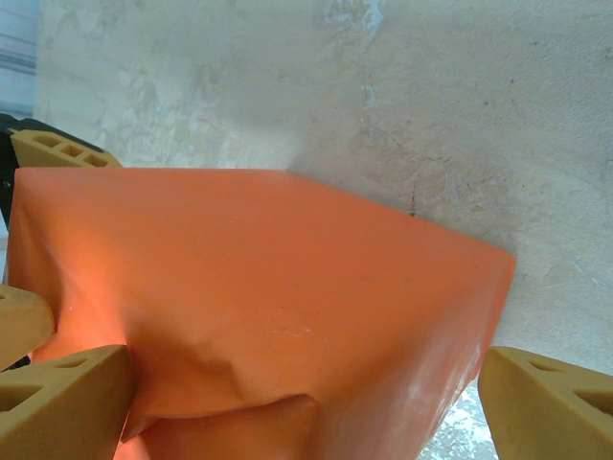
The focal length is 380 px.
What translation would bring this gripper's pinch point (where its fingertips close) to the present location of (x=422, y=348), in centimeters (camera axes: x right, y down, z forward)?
(3.0, -0.3, 0.3)

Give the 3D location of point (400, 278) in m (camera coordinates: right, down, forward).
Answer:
(0.029, 0.015, 0.115)

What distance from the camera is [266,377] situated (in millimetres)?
69

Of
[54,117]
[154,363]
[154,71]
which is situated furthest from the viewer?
[54,117]

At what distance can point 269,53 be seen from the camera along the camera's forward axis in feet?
0.849

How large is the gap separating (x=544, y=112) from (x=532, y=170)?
2.5 centimetres

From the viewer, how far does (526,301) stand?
17.0 cm

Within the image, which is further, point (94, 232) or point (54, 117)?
point (54, 117)

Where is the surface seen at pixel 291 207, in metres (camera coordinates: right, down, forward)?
(-0.005, -0.009, 0.164)

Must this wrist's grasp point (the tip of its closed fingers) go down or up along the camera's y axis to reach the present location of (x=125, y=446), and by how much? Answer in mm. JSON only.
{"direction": "down", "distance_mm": 18}

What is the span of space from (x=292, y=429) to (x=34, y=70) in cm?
70.8

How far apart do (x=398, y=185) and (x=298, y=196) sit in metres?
0.059

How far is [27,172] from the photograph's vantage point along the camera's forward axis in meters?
0.134

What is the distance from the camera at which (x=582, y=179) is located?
155 mm

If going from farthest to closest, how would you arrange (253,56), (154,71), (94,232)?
1. (154,71)
2. (253,56)
3. (94,232)

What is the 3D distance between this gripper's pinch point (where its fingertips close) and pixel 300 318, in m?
0.018

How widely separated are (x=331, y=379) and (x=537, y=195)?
14.3 cm

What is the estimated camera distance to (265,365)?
0.070 m

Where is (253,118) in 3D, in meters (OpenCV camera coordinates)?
(-0.037, -0.079, 0.271)

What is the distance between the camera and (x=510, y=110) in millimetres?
170

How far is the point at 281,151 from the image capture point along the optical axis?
0.257m

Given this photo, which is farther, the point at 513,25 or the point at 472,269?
the point at 513,25

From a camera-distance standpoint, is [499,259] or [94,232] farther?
[499,259]

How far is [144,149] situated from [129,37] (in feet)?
0.378

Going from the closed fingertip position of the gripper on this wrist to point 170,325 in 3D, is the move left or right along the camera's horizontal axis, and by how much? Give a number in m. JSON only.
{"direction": "left", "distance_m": 0.030}

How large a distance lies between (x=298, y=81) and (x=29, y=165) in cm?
15.8

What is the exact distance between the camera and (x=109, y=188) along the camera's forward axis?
0.439 feet
